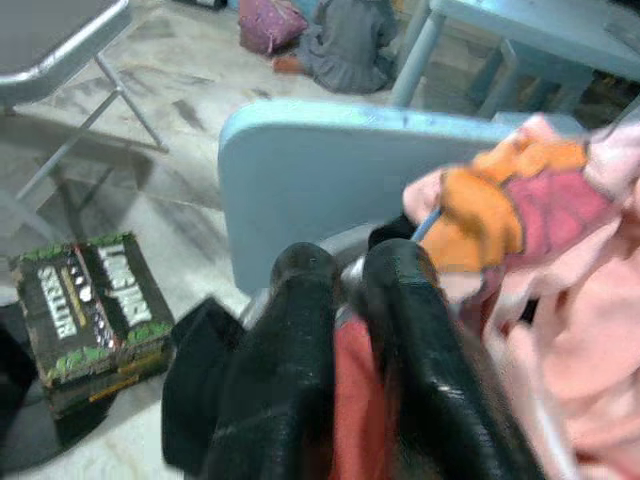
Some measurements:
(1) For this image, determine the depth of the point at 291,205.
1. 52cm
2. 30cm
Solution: 2
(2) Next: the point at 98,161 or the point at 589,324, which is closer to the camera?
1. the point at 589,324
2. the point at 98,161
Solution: 1
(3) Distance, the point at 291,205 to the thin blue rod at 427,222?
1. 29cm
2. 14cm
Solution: 2
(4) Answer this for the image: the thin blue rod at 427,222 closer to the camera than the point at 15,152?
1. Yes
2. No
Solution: 1
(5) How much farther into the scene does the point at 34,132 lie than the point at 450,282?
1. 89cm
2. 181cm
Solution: 1
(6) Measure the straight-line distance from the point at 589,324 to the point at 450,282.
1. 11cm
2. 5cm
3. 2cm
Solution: 2
